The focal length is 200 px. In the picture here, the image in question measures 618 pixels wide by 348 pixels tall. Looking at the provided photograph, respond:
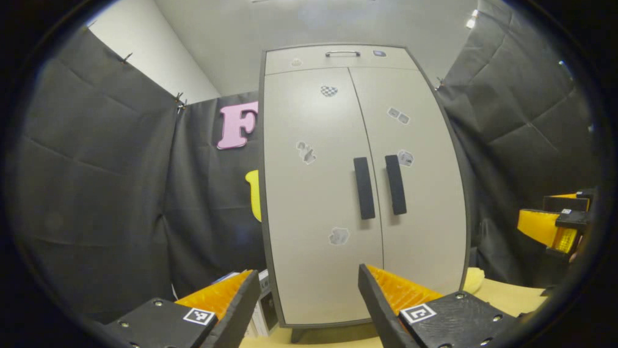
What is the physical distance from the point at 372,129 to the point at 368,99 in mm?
132

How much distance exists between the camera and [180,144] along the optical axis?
1.024 metres

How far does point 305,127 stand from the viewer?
0.595 meters

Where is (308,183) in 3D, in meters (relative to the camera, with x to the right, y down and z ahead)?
(-0.003, 0.030, 0.564)

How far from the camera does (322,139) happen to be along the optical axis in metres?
0.588

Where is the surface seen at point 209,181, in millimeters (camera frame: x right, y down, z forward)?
(-595, 55, 1066)

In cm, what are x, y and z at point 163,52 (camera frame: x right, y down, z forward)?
(-161.0, -154.1, 130.0)

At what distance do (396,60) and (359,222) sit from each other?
2.490 ft

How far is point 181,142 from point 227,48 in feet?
6.083

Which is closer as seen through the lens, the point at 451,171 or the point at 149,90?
the point at 451,171

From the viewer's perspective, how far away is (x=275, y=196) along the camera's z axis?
1.832 ft

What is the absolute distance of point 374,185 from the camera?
55.6cm

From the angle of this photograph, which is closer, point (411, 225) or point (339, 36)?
point (411, 225)

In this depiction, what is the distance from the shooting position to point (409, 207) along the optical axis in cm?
54.5

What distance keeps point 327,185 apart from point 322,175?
3.5 centimetres

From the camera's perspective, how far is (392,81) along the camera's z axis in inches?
24.80

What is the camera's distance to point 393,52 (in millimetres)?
659

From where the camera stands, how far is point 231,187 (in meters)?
1.080

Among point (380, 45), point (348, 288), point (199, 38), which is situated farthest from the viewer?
point (199, 38)

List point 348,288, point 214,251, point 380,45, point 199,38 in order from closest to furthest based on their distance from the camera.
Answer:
1. point 348,288
2. point 380,45
3. point 214,251
4. point 199,38

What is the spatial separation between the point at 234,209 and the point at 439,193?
1.021m

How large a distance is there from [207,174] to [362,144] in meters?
0.928

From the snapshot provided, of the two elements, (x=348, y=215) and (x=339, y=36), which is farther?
(x=339, y=36)
